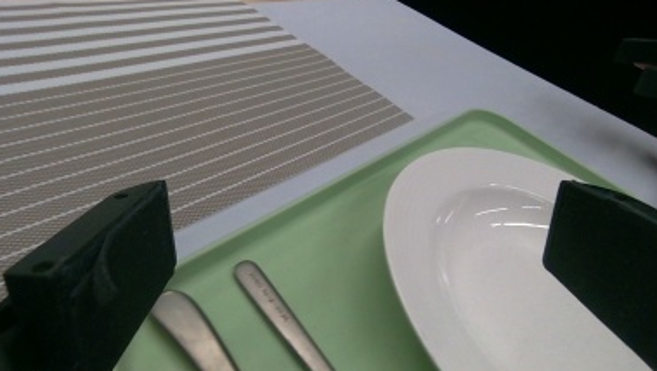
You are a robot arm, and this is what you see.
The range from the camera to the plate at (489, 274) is 23.3cm.
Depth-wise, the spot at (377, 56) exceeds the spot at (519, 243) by 18.1cm.
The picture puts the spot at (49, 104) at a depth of 23.9cm.
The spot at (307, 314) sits 18.1cm from the camera.
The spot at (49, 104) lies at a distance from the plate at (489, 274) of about 30.1cm.
